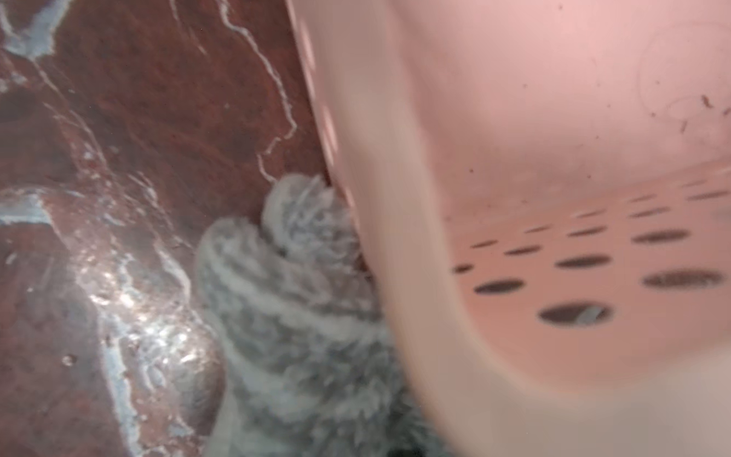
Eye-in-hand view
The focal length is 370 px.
Can you tell how far point <80, 231> is from the camera? (Unit: inches)
Answer: 3.8 inches
Where along the depth axis is point <427, 57>, counting from the camera? (Unit: inches)
Answer: 4.4 inches
Could you estimate how far point <148, 54> is from the camera? (Unit: inches)
Answer: 4.0 inches
How far is it from point <539, 152> over to point <80, 231>? (Unit: inches)
Answer: 5.3 inches
